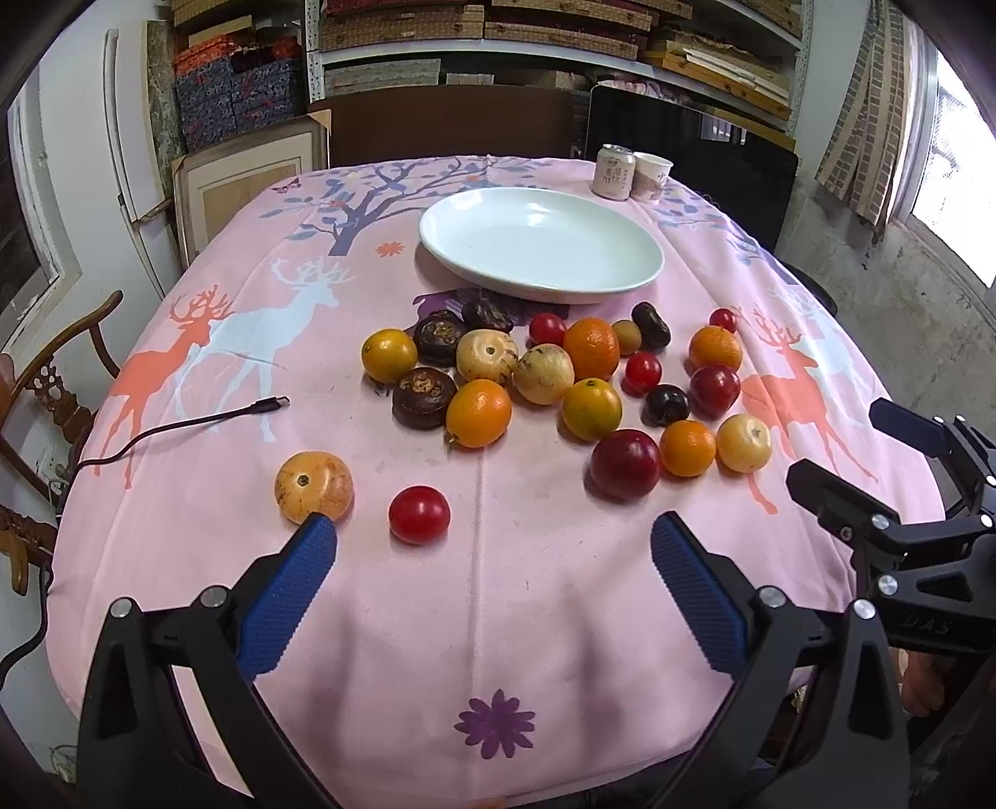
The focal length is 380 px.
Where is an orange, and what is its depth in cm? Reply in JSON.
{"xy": [686, 442], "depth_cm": 20.9}
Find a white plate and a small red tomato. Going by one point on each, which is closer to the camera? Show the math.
White plate: pixel (523, 243), depth ≈ 39.3 cm
Small red tomato: pixel (420, 512), depth ≈ 17.7 cm
Depths: 17.7 < 39.3
Answer: small red tomato
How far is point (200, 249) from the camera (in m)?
1.039
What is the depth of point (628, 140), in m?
0.998
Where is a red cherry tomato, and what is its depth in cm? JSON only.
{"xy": [548, 327], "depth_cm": 27.6}
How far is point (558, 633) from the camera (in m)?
0.160
